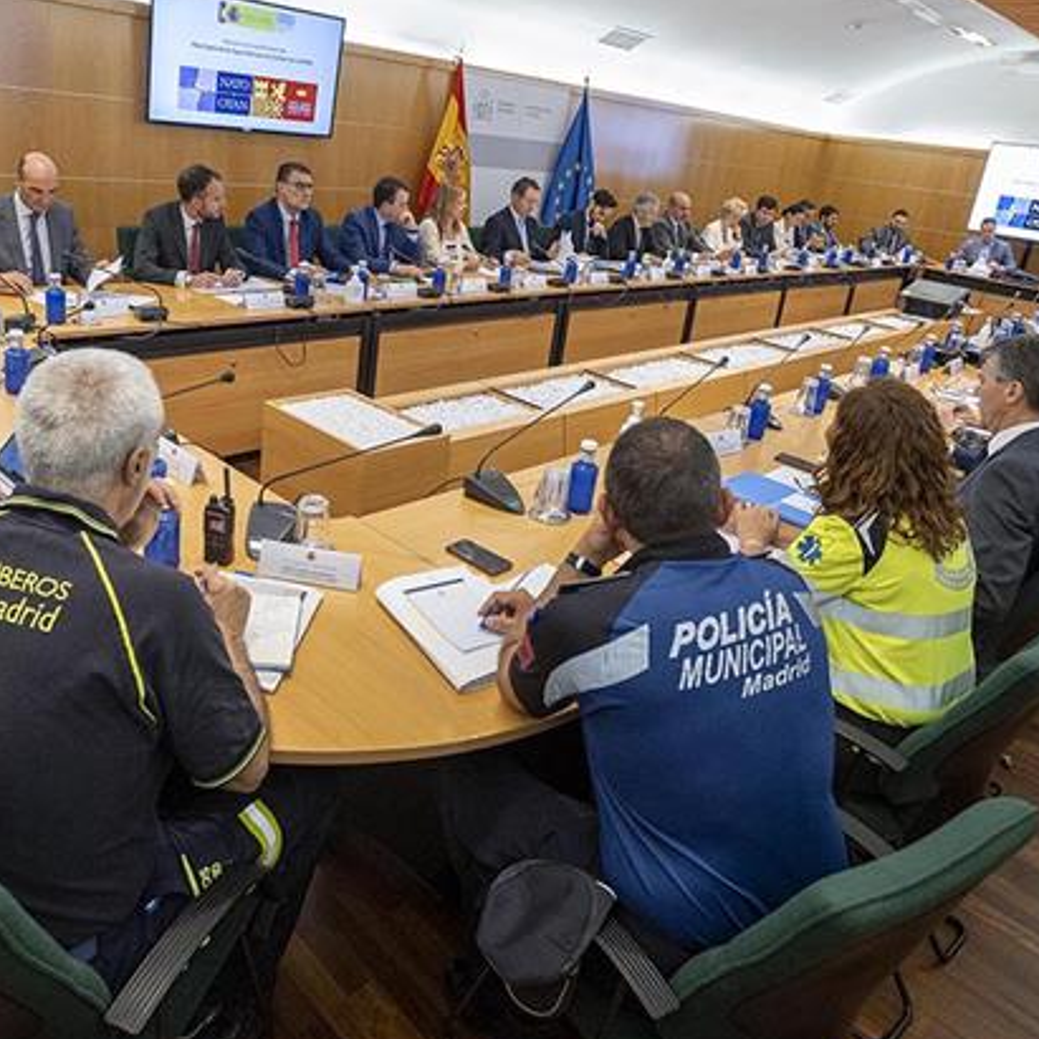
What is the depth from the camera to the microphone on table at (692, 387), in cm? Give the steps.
Opposite edges: (659, 414), (729, 357)
Physical span across the line of sight: about 37.5 cm
Apparent span = sqrt((729 - 659)^2 + (414 - 357)^2) = 90 px
Focal length: about 880 px
Distance from the camera = focal length * physical span / apparent span = 880 * 37.5 / 90 = 366.7 cm
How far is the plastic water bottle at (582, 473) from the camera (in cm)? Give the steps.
Opposite edges: (589, 439), (576, 516)
Physical span across the line of sight: about 20.6 cm
Apparent span = sqrt((589 - 576)^2 + (516 - 439)^2) = 78 px
Distance from the camera = focal length * physical span / apparent span = 880 * 20.6 / 78 = 232.4 cm
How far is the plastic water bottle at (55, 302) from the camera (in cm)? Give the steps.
Opposite edges: (53, 272), (55, 325)
Physical span across the line of sight: about 20.5 cm
Apparent span = sqrt((55 - 53)^2 + (325 - 272)^2) = 53 px
Distance from the camera = focal length * physical span / apparent span = 880 * 20.5 / 53 = 340.4 cm
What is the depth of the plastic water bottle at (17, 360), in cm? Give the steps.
Opposite edges: (19, 333), (15, 395)
Physical span across the line of sight: about 18.7 cm
Apparent span = sqrt((19 - 15)^2 + (395 - 333)^2) = 62 px
Distance from the camera = focal length * physical span / apparent span = 880 * 18.7 / 62 = 265.4 cm
